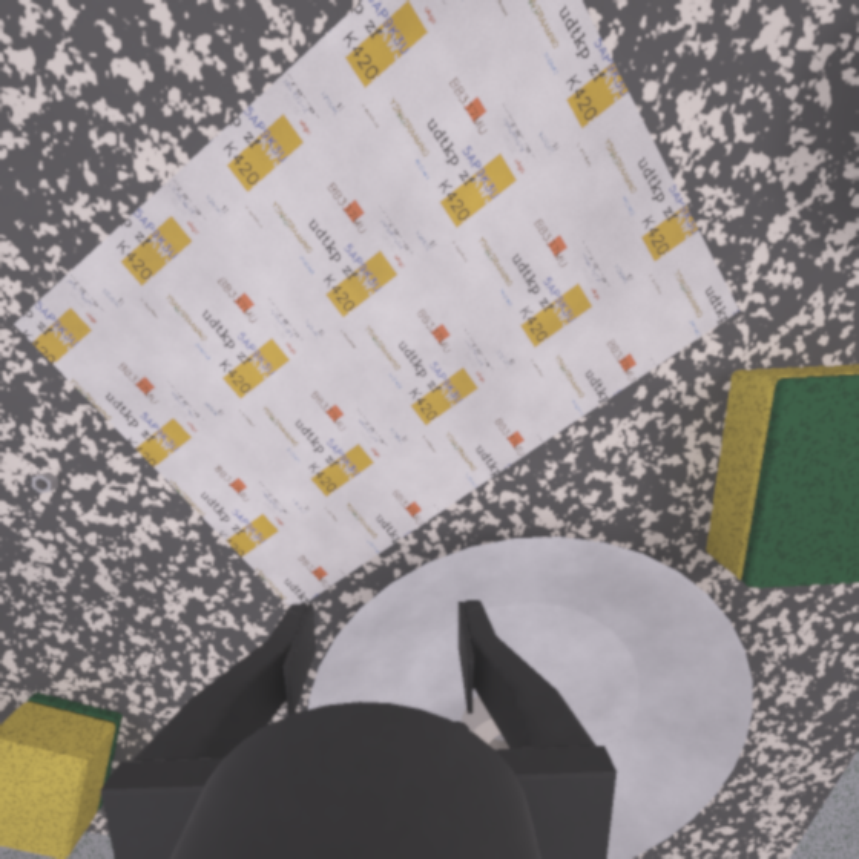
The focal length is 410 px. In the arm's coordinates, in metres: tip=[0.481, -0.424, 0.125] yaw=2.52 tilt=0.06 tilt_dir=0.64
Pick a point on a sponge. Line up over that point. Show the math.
Sponge: pixel (789, 477)
Spot straight below the gripper: (402, 496)
Gap right in the picture ≈ 0.185 m
Gap up in the picture ≈ 0.025 m
Picture right, in the arm's axes = (cos(yaw), sin(yaw)) = (cos(2.52), sin(2.52)) = (-0.813, 0.582)
Picture up, in the arm's axes = (-sin(yaw), cos(yaw)) = (-0.582, -0.813)
Move = gap right × picture right + gap up × picture up = 0.185 × (-0.813, 0.582) + 0.025 × (-0.582, -0.813) = (-0.165, 0.087) m
Target = tip + move = (0.481, -0.424) + (-0.165, 0.087) = (0.316, -0.337) m
Length of the move = √((-0.165)² + 0.087²) = 0.187 m
Lined up already (within 0.02 m)? 0.187 ≥ 0.02, so no
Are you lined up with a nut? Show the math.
Nut: pixel (43, 485)
Spot straight below the gripper: (402, 496)
Gap right in the picture ≈ -0.197 m
Gap up in the picture ≈ 0.008 m
Picture right, in the arm's axes = (cos(yaw), sin(yaw)) = (cos(2.52), sin(2.52)) = (-0.813, 0.582)
Picture up, in the arm's axes = (-sin(yaw), cos(yaw)) = (-0.582, -0.813)
Move = gap right × picture right + gap up × picture up = -0.197 × (-0.813, 0.582) + 0.008 × (-0.582, -0.813) = (0.156, -0.121) m
Target = tip + move = (0.481, -0.424) + (0.156, -0.121) = (0.637, -0.545) m
Length of the move = √(0.156² + (-0.121)²) = 0.197 m
Lined up (within 0.02 m)? 0.197 ≥ 0.02, so no
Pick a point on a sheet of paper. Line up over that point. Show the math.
Sheet of paper: pixel (387, 281)
Spot straight below the gripper: (402, 496)
Gap right in the picture ≈ -0.006 m
Gap up in the picture ≈ 0.115 m
Picture right, in the arm's axes = (cos(yaw), sin(yaw)) = (cos(2.52), sin(2.52)) = (-0.813, 0.582)
Picture up, in the arm's axes = (-sin(yaw), cos(yaw)) = (-0.582, -0.813)
Move = gap right × picture right + gap up × picture up = -0.006 × (-0.813, 0.582) + 0.115 × (-0.582, -0.813) = (-0.062, -0.097) m
Target = tip + move = (0.481, -0.424) + (-0.062, -0.097) = (0.419, -0.521) m
Length of the move = √((-0.062)² + (-0.097)²) = 0.115 m
Lined up already (within 0.02 m)? 0.115 ≥ 0.02, so no
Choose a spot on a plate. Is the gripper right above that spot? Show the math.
Plate: pixel (589, 645)
Spot straight below the gripper: (402, 496)
Gap right in the picture ≈ 0.116 m
Gap up in the picture ≈ -0.098 m
Picture right, in the arm's axes = (cos(yaw), sin(yaw)) = (cos(2.52), sin(2.52)) = (-0.813, 0.582)
Picture up, in the arm's axes = (-sin(yaw), cos(yaw)) = (-0.582, -0.813)
Move = gap right × picture right + gap up × picture up = 0.116 × (-0.813, 0.582) + (-0.098) × (-0.582, -0.813) = (-0.037, 0.147) m
Target = tip + move = (0.481, -0.424) + (-0.037, 0.147) = (0.444, -0.277) m
Length of the move = √((-0.037)² + 0.147²) = 0.152 m
Lined up (within 0.02 m)? 0.152 ≥ 0.02, so no
